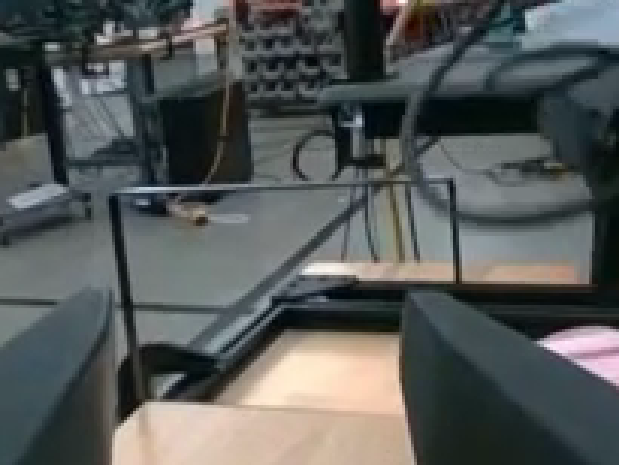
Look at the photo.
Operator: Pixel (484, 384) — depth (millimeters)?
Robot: 87 mm.
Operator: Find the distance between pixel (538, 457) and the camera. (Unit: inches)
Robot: 3.1 in.
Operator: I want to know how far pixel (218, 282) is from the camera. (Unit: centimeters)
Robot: 324.5 cm.
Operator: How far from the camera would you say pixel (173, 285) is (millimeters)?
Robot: 3266 mm.
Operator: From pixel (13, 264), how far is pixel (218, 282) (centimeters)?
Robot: 91.0 cm.
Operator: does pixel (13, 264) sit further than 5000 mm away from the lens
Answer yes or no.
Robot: No.
